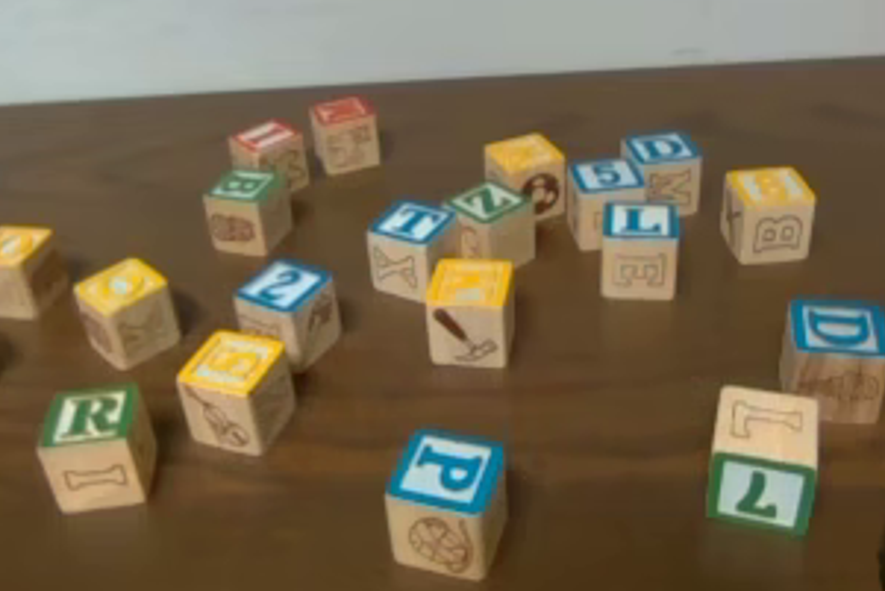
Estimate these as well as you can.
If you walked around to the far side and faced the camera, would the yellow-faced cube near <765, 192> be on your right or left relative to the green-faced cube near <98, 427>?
left
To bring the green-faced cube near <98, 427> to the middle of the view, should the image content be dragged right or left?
right
